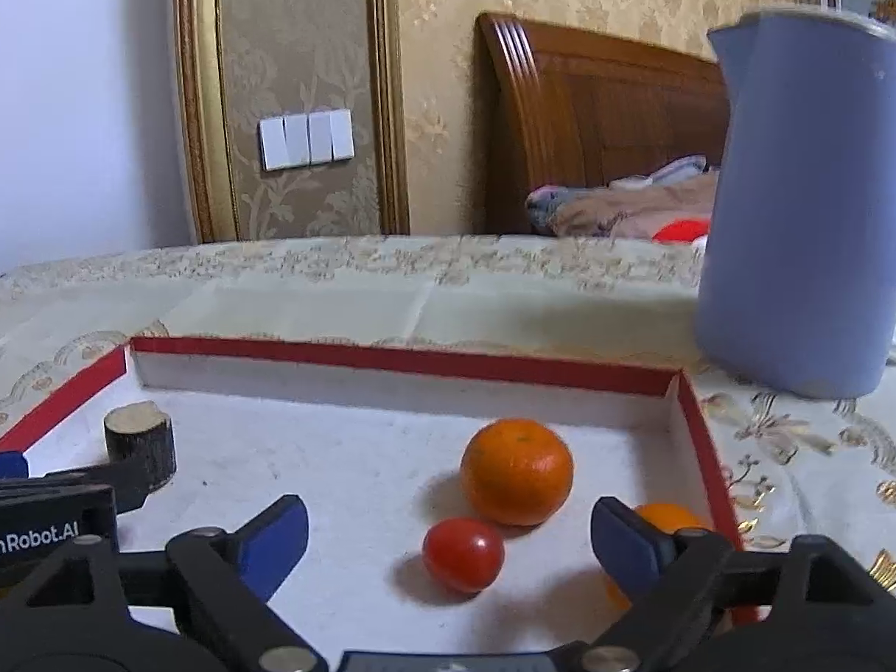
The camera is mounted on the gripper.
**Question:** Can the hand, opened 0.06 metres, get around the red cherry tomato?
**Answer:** yes

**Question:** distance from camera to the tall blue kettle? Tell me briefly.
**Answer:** It's roughly 0.260 metres from the lens.

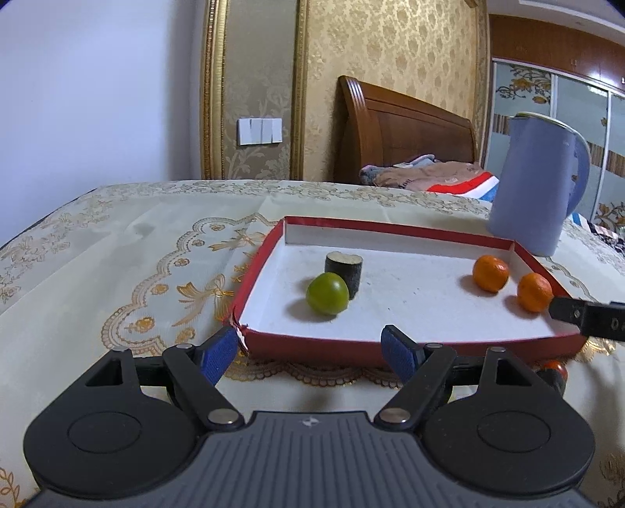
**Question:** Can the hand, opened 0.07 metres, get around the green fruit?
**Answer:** yes

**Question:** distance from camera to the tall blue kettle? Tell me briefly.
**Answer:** It's roughly 0.359 metres from the lens.

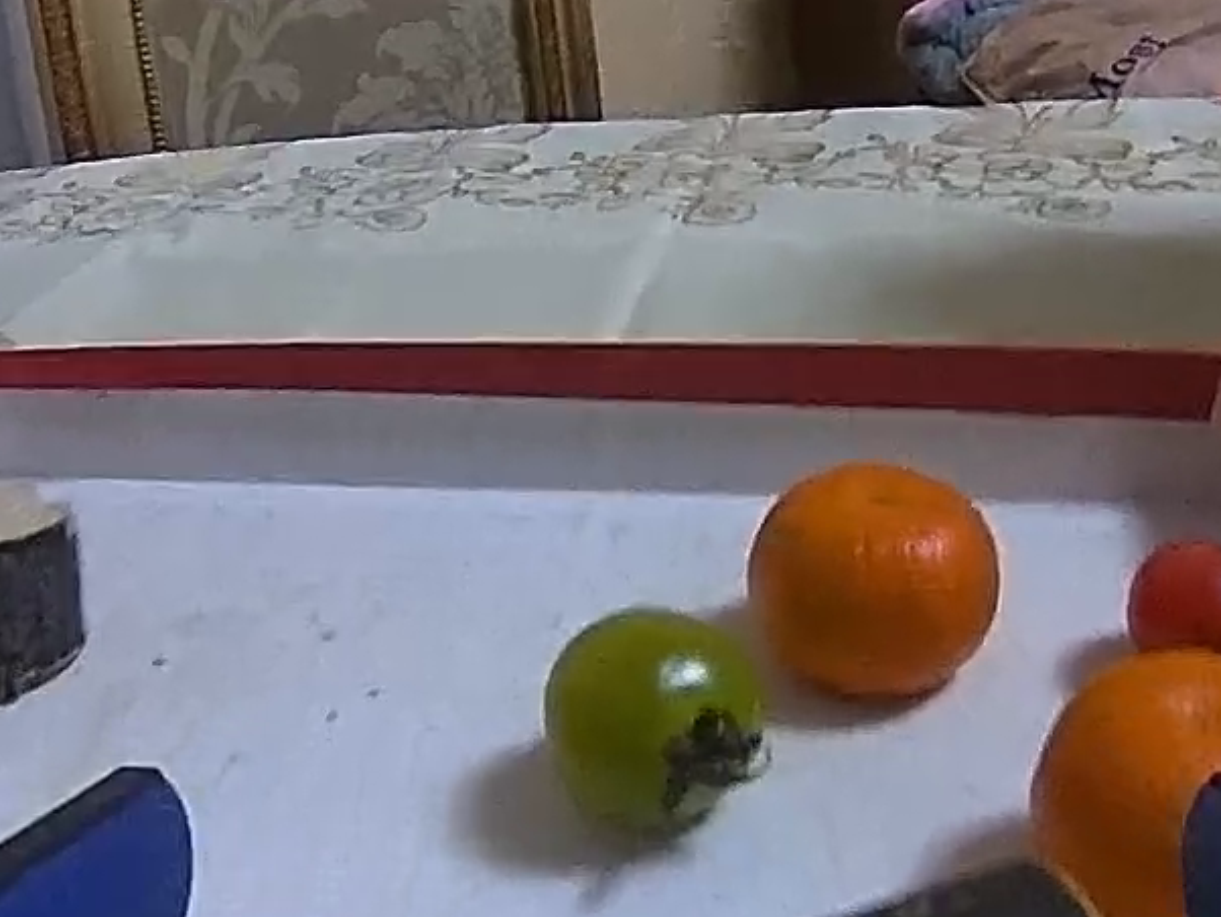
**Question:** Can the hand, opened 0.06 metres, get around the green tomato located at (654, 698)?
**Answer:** yes

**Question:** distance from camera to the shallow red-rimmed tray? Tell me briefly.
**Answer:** It's roughly 0.320 metres from the lens.

